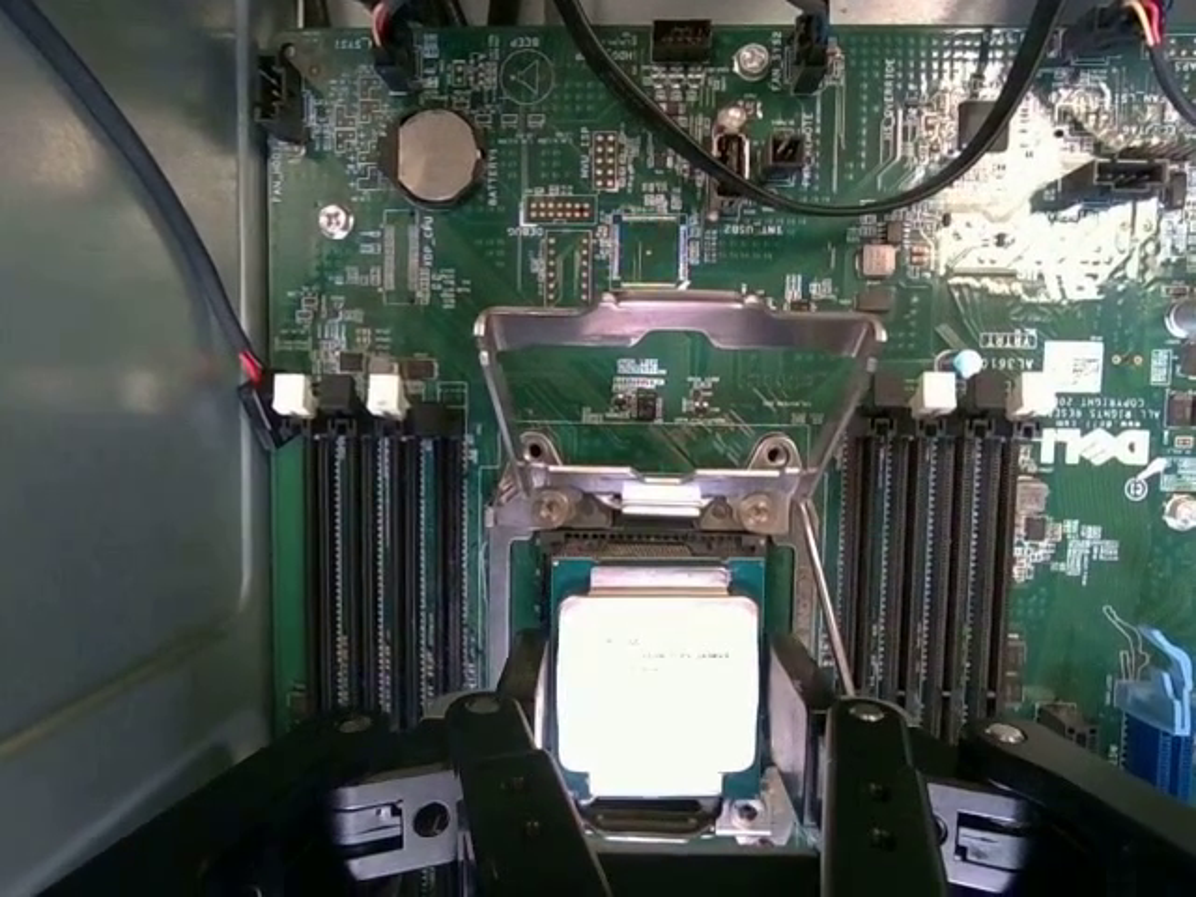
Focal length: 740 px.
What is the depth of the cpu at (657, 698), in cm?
15.2
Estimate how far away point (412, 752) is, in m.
0.101
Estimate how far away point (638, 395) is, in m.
0.170
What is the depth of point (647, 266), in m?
0.169
